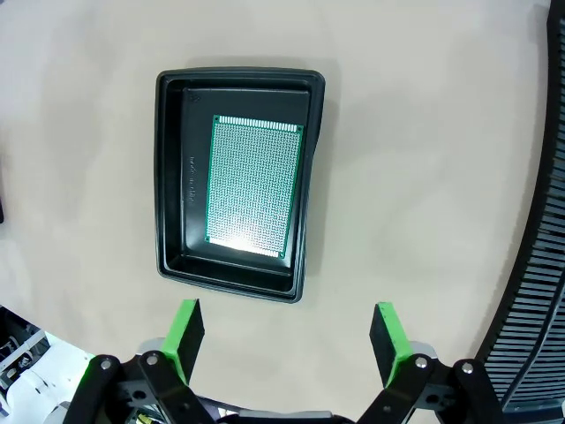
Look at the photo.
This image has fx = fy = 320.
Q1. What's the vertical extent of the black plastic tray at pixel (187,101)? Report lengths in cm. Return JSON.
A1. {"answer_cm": 3.1}

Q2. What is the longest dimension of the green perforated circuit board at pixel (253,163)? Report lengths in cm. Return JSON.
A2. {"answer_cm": 12.0}

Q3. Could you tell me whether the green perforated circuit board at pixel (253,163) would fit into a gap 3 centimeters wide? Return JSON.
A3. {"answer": false}

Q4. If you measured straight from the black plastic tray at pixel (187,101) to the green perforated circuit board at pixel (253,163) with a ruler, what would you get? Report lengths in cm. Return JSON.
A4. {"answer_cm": 8.5}

